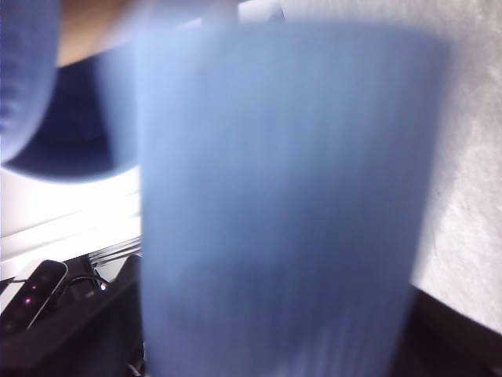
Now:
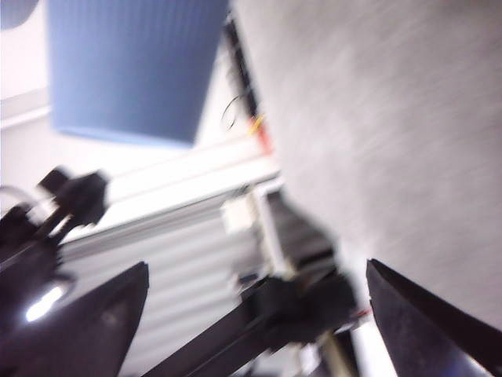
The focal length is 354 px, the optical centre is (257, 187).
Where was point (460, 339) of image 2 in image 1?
on the gripper
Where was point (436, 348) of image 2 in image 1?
on the gripper
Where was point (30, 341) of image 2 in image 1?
on the gripper
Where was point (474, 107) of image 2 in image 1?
out of view
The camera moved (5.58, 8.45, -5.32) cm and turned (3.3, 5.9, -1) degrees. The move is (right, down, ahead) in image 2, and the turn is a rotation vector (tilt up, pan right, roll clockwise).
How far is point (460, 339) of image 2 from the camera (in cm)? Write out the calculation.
Same point in image 1: it moves with the camera, so can't triangulate
Depth by eye ≈ 7.6 cm
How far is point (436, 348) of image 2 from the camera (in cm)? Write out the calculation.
Same point in image 1: it moves with the camera, so can't triangulate
Depth by eye ≈ 8.4 cm
